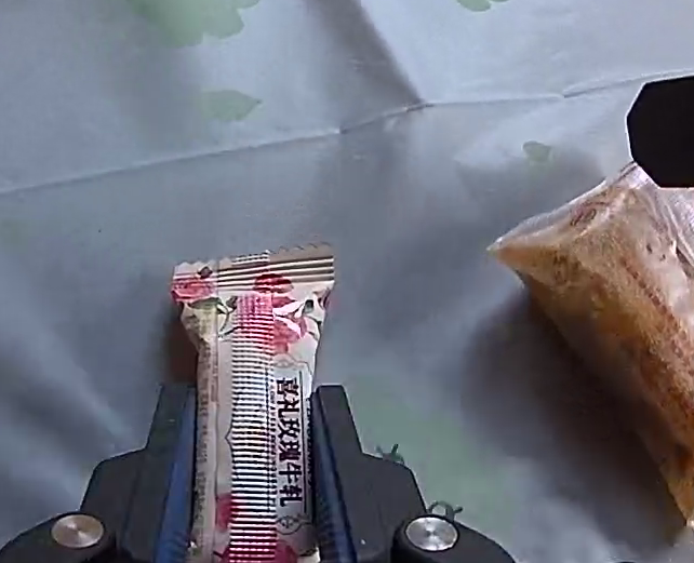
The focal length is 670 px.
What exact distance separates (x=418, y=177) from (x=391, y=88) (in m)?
0.03

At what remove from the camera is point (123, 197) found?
14.7 centimetres

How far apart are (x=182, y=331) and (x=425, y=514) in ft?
0.23

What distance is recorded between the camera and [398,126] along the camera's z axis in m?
0.17

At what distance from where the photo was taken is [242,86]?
0.17 metres

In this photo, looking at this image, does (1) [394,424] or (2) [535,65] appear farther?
(2) [535,65]

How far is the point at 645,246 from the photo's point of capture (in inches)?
5.37

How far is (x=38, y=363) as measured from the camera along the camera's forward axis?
0.12 metres

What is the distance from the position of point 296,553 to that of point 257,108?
4.33 inches

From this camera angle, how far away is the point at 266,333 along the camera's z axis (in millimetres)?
122

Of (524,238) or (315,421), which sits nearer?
(315,421)

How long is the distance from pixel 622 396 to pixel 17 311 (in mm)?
131

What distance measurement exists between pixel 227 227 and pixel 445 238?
5.1cm

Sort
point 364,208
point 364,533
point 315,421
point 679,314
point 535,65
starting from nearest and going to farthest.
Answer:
point 364,533 → point 315,421 → point 679,314 → point 364,208 → point 535,65

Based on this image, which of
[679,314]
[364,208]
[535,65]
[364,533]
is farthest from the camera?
[535,65]

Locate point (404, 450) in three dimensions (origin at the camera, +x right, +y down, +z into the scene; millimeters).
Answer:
(12, 34, 130)

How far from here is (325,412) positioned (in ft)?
0.36

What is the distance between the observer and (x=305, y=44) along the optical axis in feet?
0.59

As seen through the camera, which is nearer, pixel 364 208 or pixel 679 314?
pixel 679 314

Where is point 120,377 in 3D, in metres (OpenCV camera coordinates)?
(-0.045, 0.020, 0.127)

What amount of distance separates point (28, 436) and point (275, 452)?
50mm

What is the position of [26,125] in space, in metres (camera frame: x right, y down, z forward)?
(-0.081, -0.039, 0.151)

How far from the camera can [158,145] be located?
15.5cm
